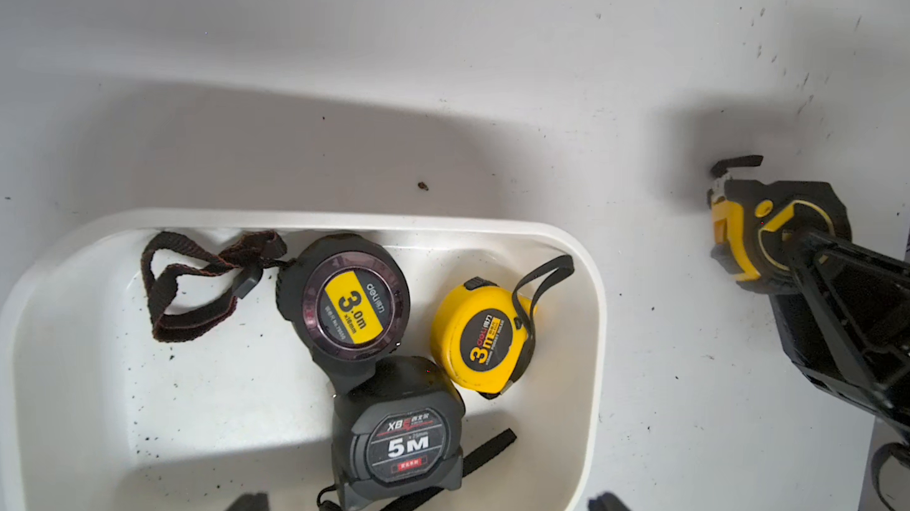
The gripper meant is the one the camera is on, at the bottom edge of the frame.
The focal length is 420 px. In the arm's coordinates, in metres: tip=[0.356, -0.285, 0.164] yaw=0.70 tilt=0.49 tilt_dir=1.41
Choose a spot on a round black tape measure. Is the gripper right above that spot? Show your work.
Round black tape measure: pixel (345, 309)
Going straight down, the gripper lands at: (340, 351)
Error right in the image ≈ 0.003 m
Error up in the image ≈ 0.019 m
Image right, in the arm's axes = (cos(yaw), sin(yaw)) = (cos(0.70), sin(0.70)) = (0.765, 0.644)
Image up, in the arm's axes = (-sin(yaw), cos(yaw)) = (-0.644, 0.765)
Move = error right × image right + error up × image up = 0.003 × (0.765, 0.644) + 0.019 × (-0.644, 0.765) = (-0.010, 0.016) m
New position = tip + move = (0.356, -0.285) + (-0.010, 0.016) = (0.346, -0.269) m
Length of the move = √((-0.010)² + 0.016²) = 0.019 m
Lined up (within 0.02 m)? 0.019 < 0.02, so yes
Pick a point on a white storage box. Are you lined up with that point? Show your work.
White storage box: pixel (127, 398)
Going straight down, the gripper lands at: (340, 351)
Error right in the image ≈ -0.096 m
Error up in the image ≈ -0.022 m
Image right, in the arm's axes = (cos(yaw), sin(yaw)) = (cos(0.70), sin(0.70)) = (0.765, 0.644)
Image up, in the arm's axes = (-sin(yaw), cos(yaw)) = (-0.644, 0.765)
Move = error right × image right + error up × image up = -0.096 × (0.765, 0.644) + (-0.022) × (-0.644, 0.765) = (-0.059, -0.079) m
New position = tip + move = (0.356, -0.285) + (-0.059, -0.079) = (0.297, -0.364) m
Length of the move = √((-0.059)² + (-0.079)²) = 0.099 m
Lined up (within 0.02 m)? 0.099 ≥ 0.02, so no
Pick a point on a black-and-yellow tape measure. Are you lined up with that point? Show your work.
Black-and-yellow tape measure: pixel (755, 230)
Going straight down, the gripper lands at: (340, 351)
Error right in the image ≈ 0.241 m
Error up in the image ≈ 0.050 m
Image right, in the arm's axes = (cos(yaw), sin(yaw)) = (cos(0.70), sin(0.70)) = (0.765, 0.644)
Image up, in the arm's axes = (-sin(yaw), cos(yaw)) = (-0.644, 0.765)
Move = error right × image right + error up × image up = 0.241 × (0.765, 0.644) + 0.050 × (-0.644, 0.765) = (0.152, 0.193) m
New position = tip + move = (0.356, -0.285) + (0.152, 0.193) = (0.508, -0.092) m
Length of the move = √(0.152² + 0.193²) = 0.246 m
Lined up (within 0.02 m)? 0.246 ≥ 0.02, so no
